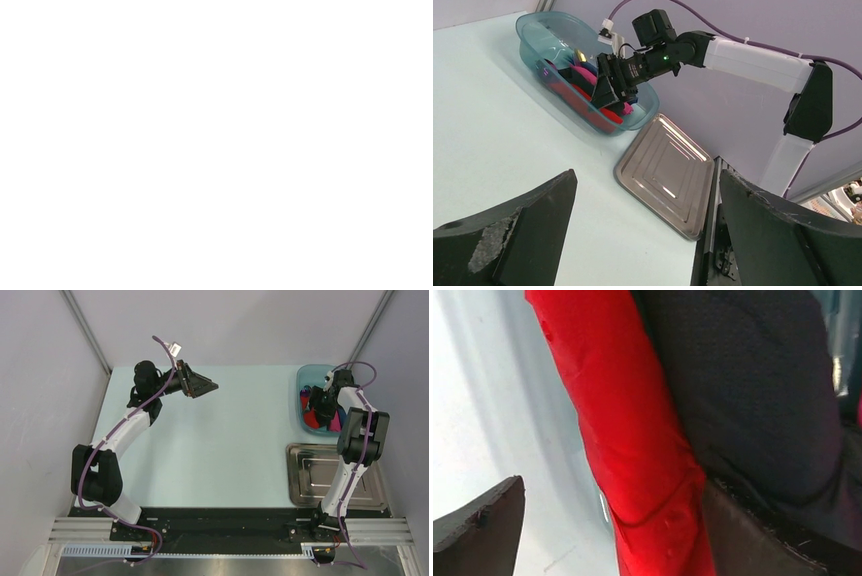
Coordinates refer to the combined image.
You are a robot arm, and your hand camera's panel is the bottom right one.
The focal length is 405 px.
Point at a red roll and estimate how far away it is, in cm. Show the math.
Location: (611, 416)
Edge pixels: (579, 420), (668, 392)
Size in the image = √((668 − 579)² + (420 − 392)²) = 93 px
Physical size ≈ 3.0 cm
Distance = focal length × physical size ÷ size in the image = 405 × 3.0 ÷ 93 = 13.1 cm
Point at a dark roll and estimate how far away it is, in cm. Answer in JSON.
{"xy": [725, 343], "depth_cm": 11.1}
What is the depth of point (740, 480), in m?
0.126
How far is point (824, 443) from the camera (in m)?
0.115
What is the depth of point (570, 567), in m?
0.218
